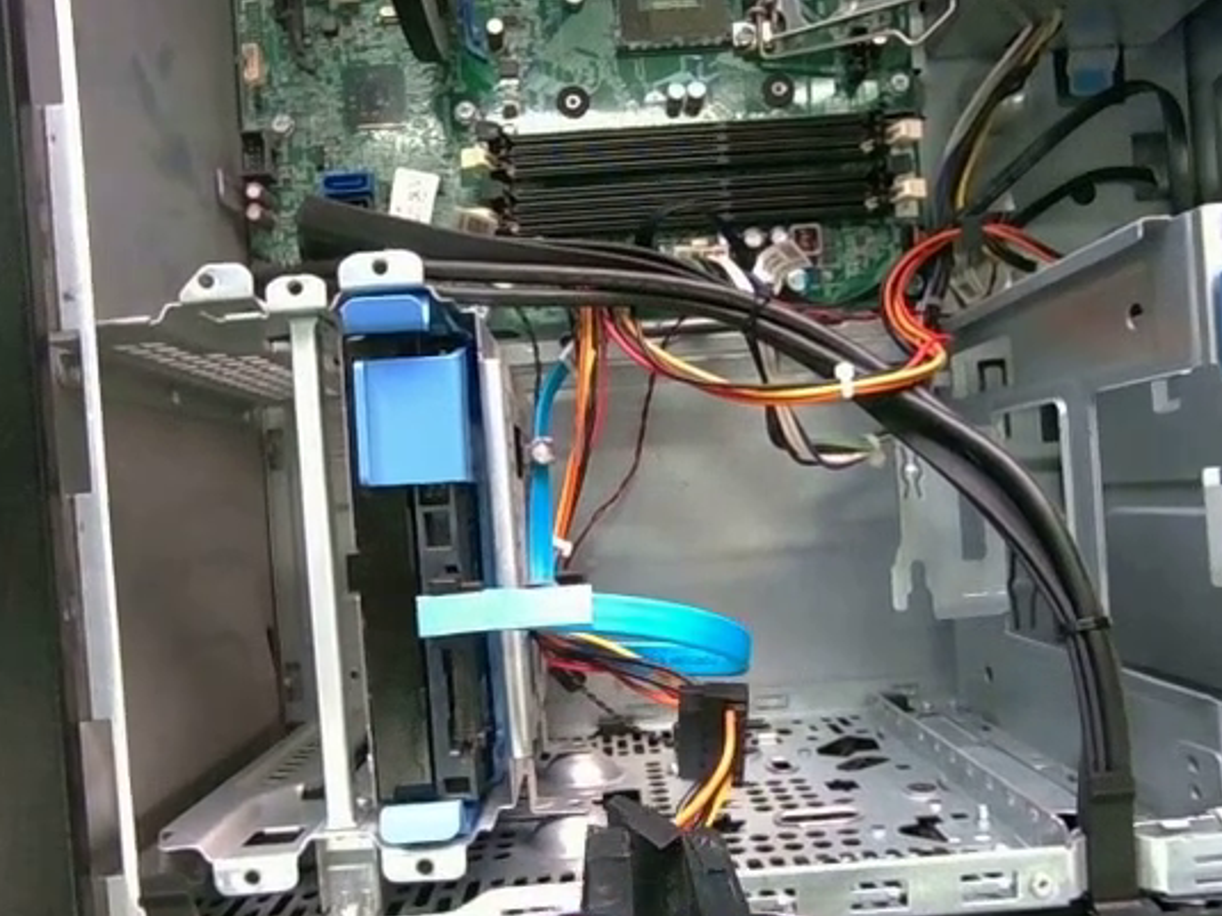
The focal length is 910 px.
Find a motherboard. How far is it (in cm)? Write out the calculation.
Location: (478, 92)
Edge pixels: (245, 129), (910, 129)
Size in pixels = 910 - 245 = 665 px
Physical size ≈ 23.5 cm
Depth = focal length * physical size / size in pixels = 910 * 23.5 / 665 = 32.2 cm
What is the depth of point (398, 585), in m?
0.191
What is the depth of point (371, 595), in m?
0.191
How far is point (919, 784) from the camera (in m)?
0.250
